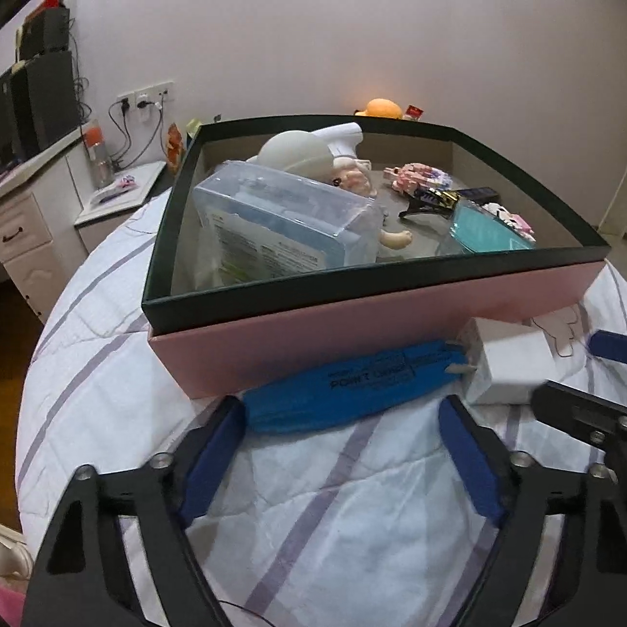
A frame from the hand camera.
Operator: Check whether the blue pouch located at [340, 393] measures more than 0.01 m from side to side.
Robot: Yes.
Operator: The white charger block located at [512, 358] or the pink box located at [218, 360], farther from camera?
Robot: white charger block
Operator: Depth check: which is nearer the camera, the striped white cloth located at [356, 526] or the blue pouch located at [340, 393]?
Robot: striped white cloth
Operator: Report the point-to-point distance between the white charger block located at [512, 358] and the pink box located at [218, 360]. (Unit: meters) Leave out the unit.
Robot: 0.125
